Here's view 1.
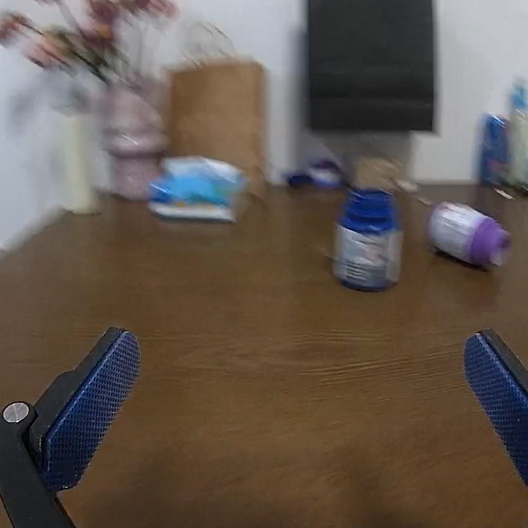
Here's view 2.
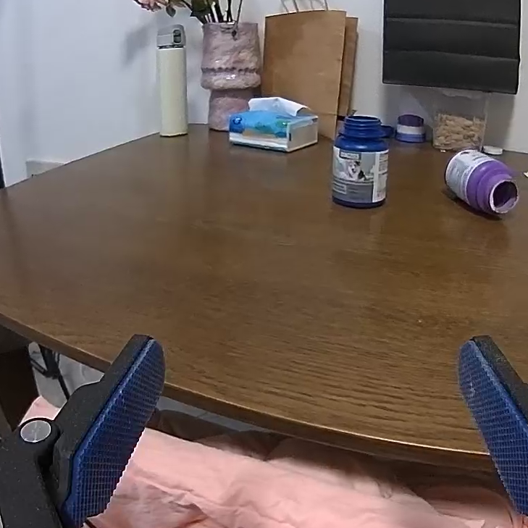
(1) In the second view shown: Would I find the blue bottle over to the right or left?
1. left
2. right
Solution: 2.
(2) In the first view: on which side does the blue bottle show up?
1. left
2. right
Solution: 2.
